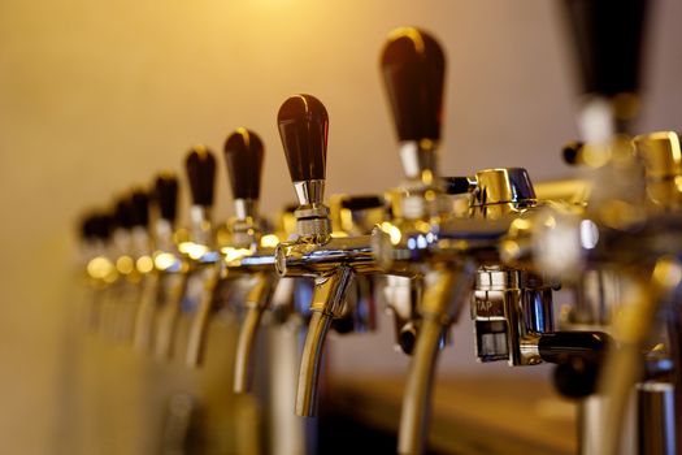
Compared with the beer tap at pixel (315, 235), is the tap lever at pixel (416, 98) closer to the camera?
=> Yes.
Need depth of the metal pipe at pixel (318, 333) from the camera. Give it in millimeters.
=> It's about 1087 millimeters away.
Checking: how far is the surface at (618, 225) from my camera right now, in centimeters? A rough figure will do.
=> Looks like 84 centimeters.
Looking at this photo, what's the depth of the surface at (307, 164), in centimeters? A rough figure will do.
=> It's roughly 110 centimeters from the lens.
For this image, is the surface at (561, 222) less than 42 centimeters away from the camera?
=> No.
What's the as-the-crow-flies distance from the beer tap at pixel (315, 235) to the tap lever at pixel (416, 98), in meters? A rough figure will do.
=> roughly 0.19 meters
